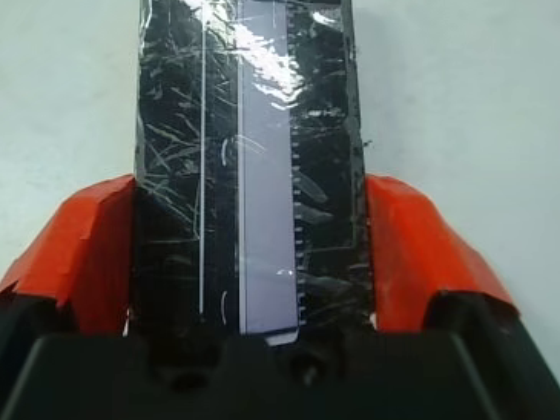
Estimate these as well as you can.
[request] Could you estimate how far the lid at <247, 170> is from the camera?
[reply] Looks like 112 millimetres.
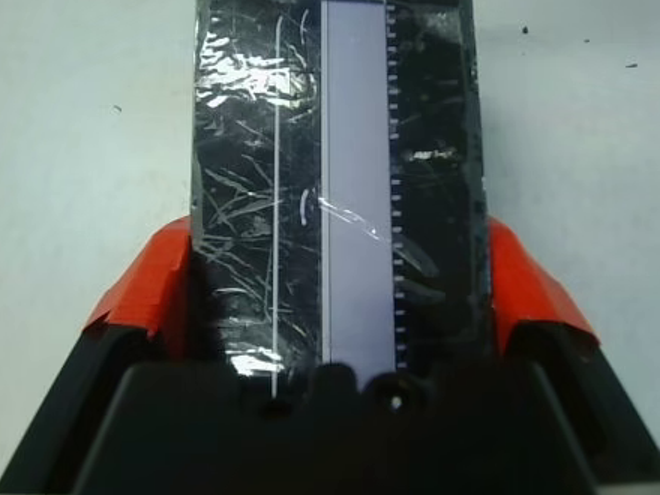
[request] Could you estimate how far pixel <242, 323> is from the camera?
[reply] Looks like 95 millimetres.
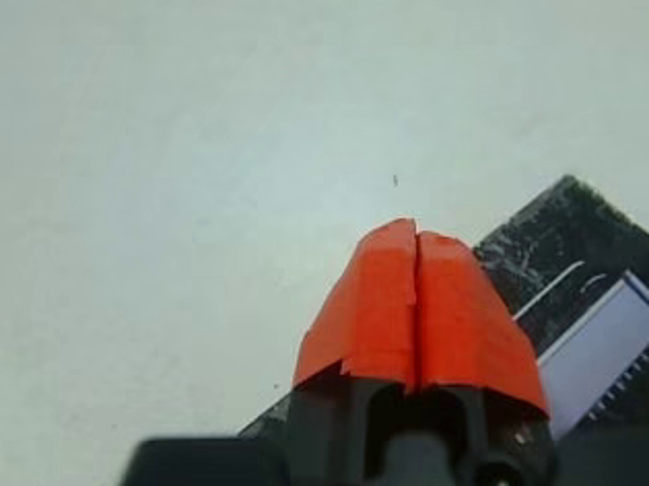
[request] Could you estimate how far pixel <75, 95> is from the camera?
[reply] Looks like 164 millimetres.
